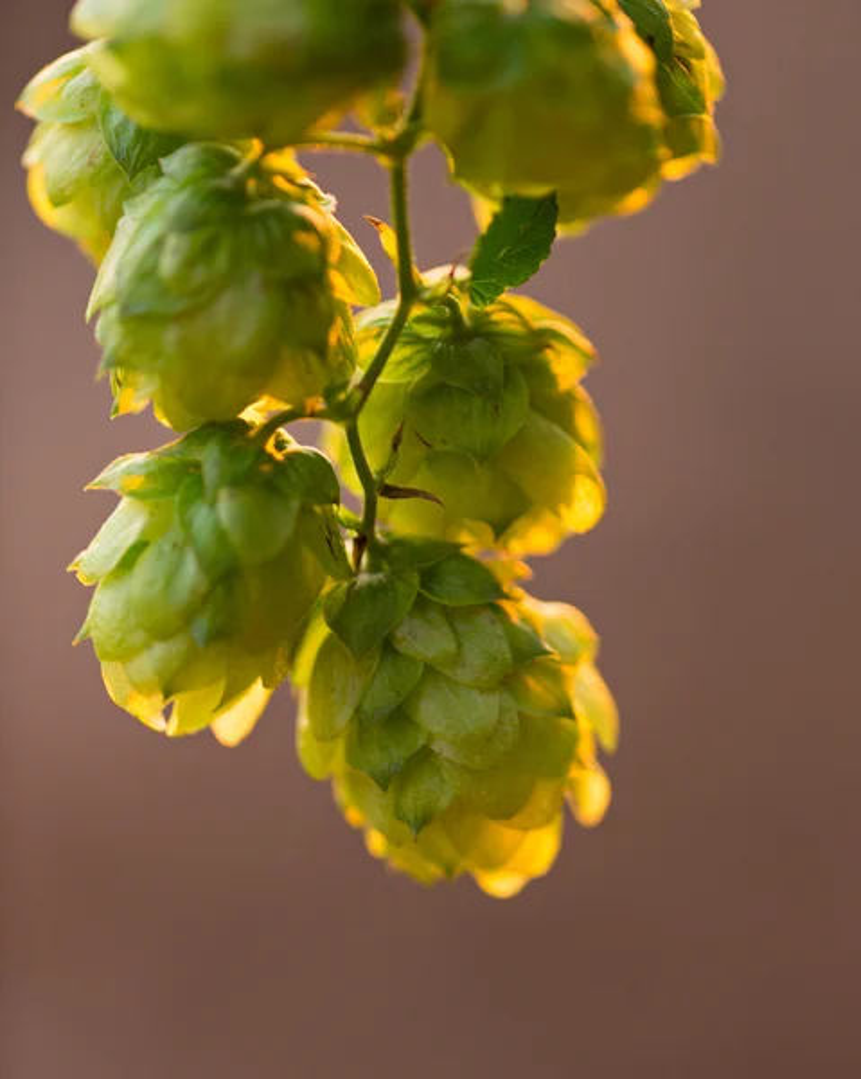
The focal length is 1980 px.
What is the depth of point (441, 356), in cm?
22.3
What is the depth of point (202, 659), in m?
0.205
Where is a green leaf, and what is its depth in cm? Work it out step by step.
Position in the image: (513, 247)
Endpoints: (473, 303), (550, 195)
Size in pixels = √((550 − 473)² + (303 − 195)²) = 133 px
Real size ≈ 1.4 cm
Depth = focal length × real size ÷ size in pixels = 1980 × 1.4 ÷ 133 = 20.8 cm
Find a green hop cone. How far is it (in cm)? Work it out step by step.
Position in the image: (455, 718)
Endpoints: (362, 574), (549, 869)
Size in pixels = √((549 − 362)² + (869 − 574)²) = 349 px
Real size ≈ 4.0 cm
Depth = focal length × real size ÷ size in pixels = 1980 × 4.0 ÷ 349 = 22.7 cm
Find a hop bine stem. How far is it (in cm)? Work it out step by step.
Position in the image: (383, 347)
Endpoints: (358, 567), (405, 157)
Size in pixels = √((405 − 358)² + (567 − 157)²) = 413 px
Real size ≈ 4.2 cm
Depth = focal length × real size ÷ size in pixels = 1980 × 4.2 ÷ 413 = 20.1 cm
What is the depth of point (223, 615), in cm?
19.9
